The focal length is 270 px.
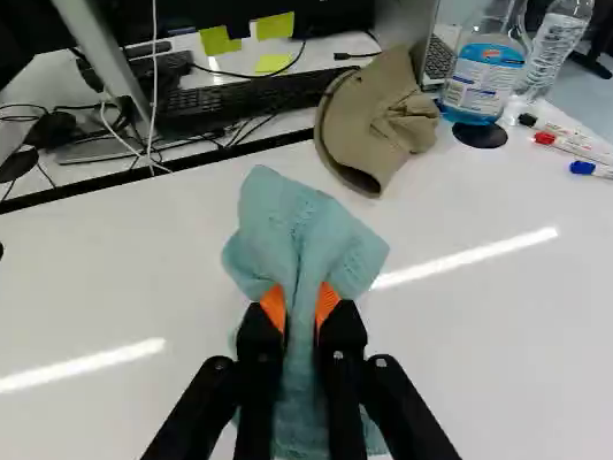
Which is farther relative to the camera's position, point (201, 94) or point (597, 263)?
point (201, 94)

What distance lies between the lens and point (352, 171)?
447 millimetres

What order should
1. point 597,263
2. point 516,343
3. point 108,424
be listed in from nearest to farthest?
point 108,424
point 516,343
point 597,263

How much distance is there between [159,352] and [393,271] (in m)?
0.283

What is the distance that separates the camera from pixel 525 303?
307 millimetres

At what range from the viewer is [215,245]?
37.0 cm

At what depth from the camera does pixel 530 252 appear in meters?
0.347

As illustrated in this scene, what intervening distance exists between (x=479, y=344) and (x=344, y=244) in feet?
0.735

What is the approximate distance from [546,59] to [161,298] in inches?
27.58

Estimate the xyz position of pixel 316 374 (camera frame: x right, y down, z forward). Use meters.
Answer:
(0.005, 0.067, 0.124)

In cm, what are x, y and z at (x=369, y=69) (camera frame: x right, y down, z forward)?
(12.1, -30.8, 54.8)

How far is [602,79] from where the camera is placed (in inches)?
84.87

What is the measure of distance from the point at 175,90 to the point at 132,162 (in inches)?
8.84

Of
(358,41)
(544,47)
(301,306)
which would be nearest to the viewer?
(301,306)

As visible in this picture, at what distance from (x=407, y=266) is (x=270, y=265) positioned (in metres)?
0.243

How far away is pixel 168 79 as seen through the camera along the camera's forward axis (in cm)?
59.1

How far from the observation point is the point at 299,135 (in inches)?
20.54

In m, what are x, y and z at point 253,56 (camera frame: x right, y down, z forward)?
(-0.135, -0.440, 0.718)

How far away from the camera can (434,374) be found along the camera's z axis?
0.264 m

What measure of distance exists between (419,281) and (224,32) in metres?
0.540

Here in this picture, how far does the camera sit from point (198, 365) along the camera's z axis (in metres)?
0.274

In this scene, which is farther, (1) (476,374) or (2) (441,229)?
(2) (441,229)

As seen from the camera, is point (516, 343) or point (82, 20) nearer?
point (516, 343)
